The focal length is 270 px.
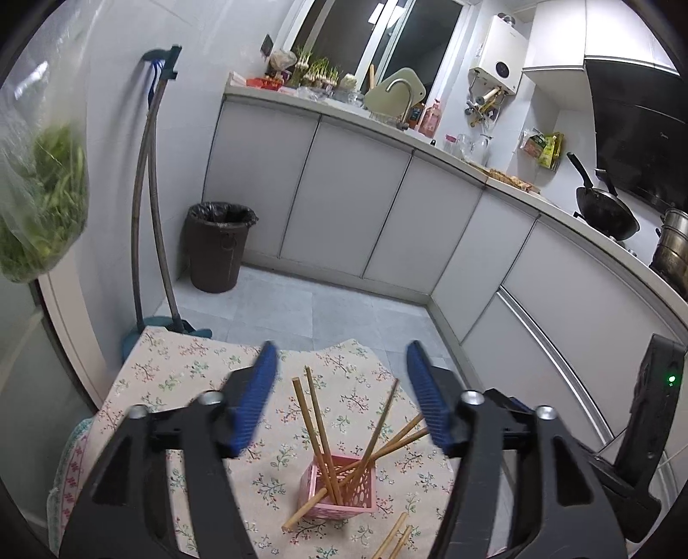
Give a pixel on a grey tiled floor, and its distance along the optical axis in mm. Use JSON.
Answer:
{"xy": [300, 301], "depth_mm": 1119}

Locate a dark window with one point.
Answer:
(344, 26)

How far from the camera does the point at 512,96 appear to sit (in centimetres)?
117.5

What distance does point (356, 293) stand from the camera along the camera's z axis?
4.340 feet

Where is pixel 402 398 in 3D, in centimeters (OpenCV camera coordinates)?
(11.9, 24.1, 49.6)

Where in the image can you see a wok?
(606, 214)

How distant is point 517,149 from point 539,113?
346 millimetres

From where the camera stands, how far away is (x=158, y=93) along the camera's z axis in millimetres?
288

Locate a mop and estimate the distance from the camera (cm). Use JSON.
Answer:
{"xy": [155, 215], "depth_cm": 45.0}

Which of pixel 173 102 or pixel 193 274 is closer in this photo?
pixel 173 102

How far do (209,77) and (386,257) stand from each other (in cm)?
107.0

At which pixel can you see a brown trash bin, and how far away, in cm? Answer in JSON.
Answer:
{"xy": [216, 245], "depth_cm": 84.6}

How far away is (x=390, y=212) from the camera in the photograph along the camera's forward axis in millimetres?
1124

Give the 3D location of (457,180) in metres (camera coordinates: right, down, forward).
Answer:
(0.512, -0.455, 1.066)

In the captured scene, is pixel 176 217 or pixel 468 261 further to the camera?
pixel 468 261

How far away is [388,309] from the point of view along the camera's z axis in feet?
4.269

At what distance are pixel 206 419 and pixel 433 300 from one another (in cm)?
139.1

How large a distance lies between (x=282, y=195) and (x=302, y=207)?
0.331 ft

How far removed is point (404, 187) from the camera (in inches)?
41.97

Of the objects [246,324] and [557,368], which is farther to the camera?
[246,324]

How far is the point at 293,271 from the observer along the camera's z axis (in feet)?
4.050

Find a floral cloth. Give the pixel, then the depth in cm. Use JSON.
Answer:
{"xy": [171, 374], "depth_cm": 35.5}

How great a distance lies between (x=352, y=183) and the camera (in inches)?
40.87
